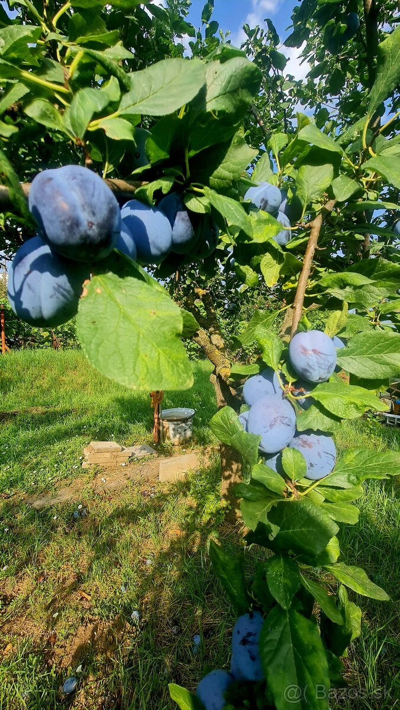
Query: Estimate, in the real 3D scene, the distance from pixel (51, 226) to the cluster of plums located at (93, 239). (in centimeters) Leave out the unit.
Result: 2
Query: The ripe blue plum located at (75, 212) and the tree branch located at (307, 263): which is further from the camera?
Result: tree branch
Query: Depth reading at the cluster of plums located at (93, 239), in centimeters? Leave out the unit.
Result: 21
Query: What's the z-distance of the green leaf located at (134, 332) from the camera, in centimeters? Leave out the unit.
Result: 21
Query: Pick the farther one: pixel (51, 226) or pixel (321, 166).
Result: pixel (321, 166)
